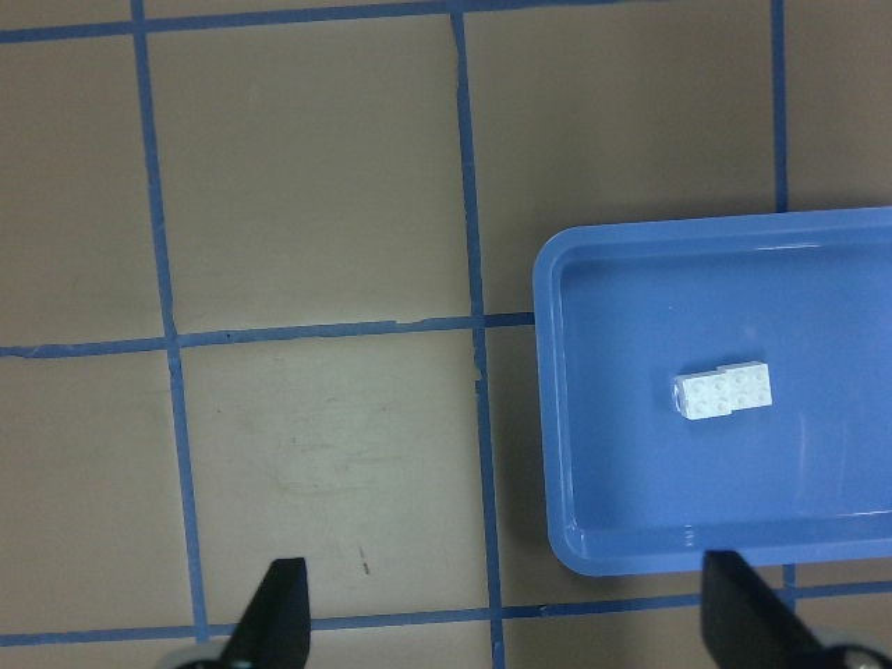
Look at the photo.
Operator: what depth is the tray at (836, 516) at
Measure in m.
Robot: 0.521 metres
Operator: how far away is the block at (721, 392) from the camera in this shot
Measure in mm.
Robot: 492 millimetres
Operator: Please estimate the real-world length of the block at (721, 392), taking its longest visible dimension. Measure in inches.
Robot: 2.7 inches
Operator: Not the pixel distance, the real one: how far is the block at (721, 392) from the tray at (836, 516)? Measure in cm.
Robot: 15.1 centimetres
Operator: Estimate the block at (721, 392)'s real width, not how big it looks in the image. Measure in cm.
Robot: 3.6 centimetres
